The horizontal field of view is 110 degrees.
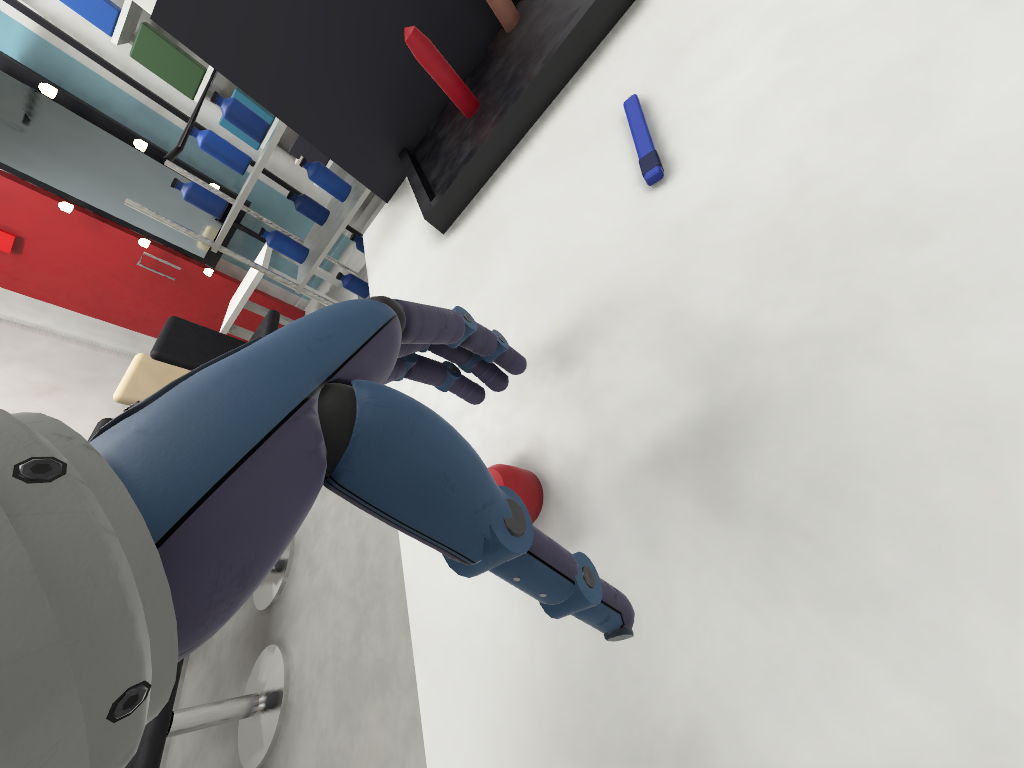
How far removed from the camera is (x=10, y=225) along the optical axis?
2760 millimetres

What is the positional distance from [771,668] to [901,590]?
0.199 ft

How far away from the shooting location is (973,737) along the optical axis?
0.398 ft

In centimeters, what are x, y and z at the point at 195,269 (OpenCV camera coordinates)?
(-294.0, -106.4, 335.6)

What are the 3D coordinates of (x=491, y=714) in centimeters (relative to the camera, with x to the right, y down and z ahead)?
(-1.3, 21.3, 23.2)

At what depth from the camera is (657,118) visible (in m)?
0.324

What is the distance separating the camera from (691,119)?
297 mm

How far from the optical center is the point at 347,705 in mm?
1438

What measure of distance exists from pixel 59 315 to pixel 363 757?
4.796 m

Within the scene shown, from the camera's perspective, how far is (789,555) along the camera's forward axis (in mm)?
167

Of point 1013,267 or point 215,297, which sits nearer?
point 1013,267

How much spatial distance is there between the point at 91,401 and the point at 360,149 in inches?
181.18

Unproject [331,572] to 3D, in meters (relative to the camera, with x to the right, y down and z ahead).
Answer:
(-0.924, 0.965, 1.849)

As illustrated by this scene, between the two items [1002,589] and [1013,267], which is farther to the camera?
[1013,267]

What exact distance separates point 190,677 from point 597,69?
4.030 meters

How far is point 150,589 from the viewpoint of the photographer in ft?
0.157

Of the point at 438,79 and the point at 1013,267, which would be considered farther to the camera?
the point at 438,79

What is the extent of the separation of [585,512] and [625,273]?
0.602ft

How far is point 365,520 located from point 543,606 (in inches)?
76.61

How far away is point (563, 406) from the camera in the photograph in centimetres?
28.0

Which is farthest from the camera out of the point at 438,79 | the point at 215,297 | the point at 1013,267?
the point at 215,297

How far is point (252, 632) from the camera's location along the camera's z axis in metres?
2.186

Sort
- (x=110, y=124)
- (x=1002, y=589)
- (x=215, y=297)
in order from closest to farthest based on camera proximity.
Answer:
(x=1002, y=589), (x=110, y=124), (x=215, y=297)
